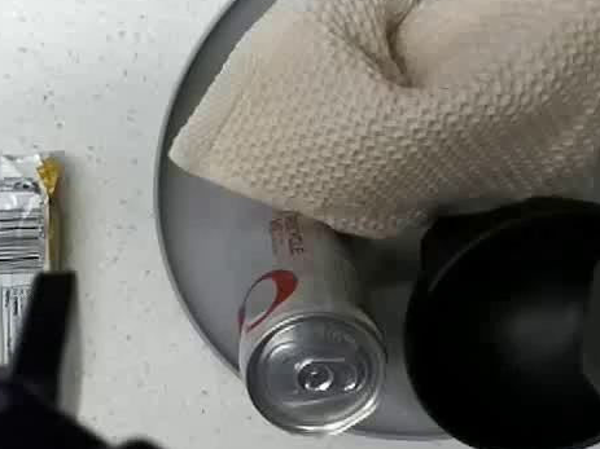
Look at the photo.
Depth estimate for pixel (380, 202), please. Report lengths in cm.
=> It's roughly 41.3 centimeters from the lens.
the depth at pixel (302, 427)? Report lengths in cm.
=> I'd say 39.1 centimeters.
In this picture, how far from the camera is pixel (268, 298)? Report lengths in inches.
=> About 16.1 inches.
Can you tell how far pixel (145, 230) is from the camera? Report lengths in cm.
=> It's about 45.2 centimeters away.
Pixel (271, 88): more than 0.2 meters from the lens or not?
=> Yes.
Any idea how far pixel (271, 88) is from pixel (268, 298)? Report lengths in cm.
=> That's roughly 9.0 centimeters.
